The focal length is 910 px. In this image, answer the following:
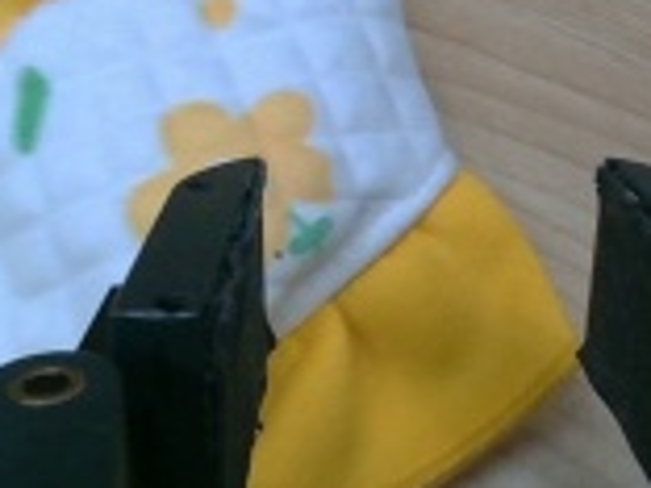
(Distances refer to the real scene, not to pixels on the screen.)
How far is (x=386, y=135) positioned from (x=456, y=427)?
44 millimetres

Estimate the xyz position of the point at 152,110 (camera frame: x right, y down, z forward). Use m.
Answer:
(-0.026, -0.020, 0.136)

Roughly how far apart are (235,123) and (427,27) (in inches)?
2.23

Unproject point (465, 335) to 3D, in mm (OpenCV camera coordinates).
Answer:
(20, 13, 132)

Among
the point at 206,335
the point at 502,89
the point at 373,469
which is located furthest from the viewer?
the point at 502,89

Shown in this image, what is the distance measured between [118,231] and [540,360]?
2.48 inches

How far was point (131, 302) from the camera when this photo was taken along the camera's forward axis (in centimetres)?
7.3

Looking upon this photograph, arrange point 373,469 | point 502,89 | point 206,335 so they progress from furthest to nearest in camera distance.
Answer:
point 502,89 → point 373,469 → point 206,335

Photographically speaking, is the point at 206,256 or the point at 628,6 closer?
the point at 206,256

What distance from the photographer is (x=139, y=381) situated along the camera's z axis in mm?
73

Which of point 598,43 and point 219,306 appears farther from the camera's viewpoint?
point 598,43

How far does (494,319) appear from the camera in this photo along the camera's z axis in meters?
0.133

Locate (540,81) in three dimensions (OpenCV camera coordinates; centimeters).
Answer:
(4.0, -3.0, 16.4)

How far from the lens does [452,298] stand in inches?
5.22

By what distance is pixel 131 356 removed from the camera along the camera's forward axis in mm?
72

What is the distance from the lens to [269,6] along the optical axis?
144 mm

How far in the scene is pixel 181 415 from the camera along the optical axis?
7.3 cm

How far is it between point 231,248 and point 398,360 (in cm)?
5.5

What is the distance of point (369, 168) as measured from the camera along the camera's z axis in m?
0.135

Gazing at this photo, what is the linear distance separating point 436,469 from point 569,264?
0.133 feet

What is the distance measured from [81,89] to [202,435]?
8.1cm

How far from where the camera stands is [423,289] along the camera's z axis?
133 millimetres

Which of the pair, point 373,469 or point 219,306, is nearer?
point 219,306
